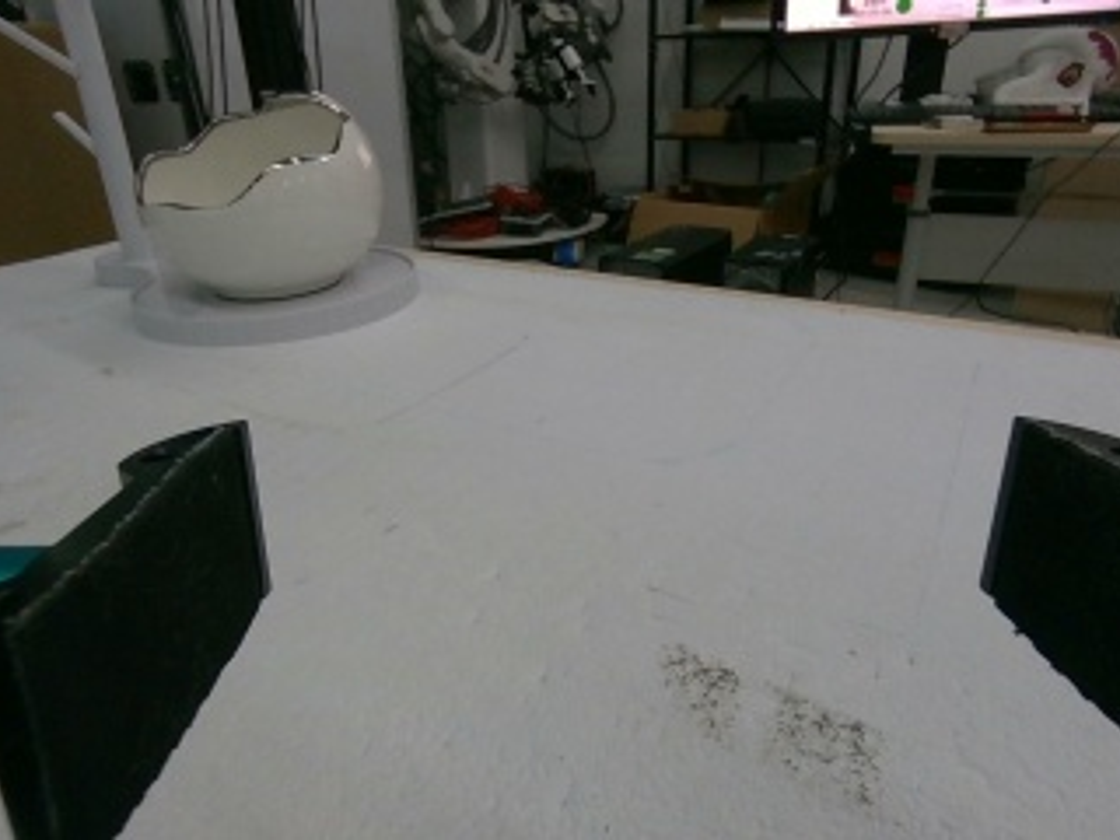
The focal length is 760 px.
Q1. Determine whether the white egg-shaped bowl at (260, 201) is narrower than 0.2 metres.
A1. yes

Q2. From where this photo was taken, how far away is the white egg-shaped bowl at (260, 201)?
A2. about 0.373 metres

